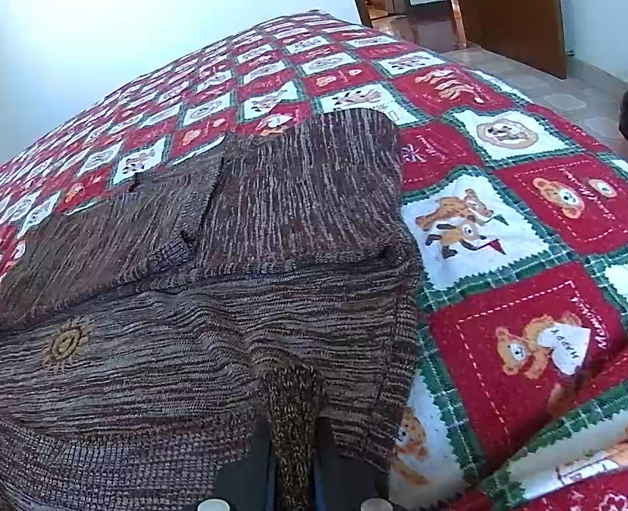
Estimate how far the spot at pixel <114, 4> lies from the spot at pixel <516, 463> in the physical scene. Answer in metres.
2.529
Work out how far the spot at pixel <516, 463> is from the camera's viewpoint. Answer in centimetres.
11.9
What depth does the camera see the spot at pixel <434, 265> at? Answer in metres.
0.208
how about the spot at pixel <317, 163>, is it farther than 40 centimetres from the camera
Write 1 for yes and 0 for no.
0
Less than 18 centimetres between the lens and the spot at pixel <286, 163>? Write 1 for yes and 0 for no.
0
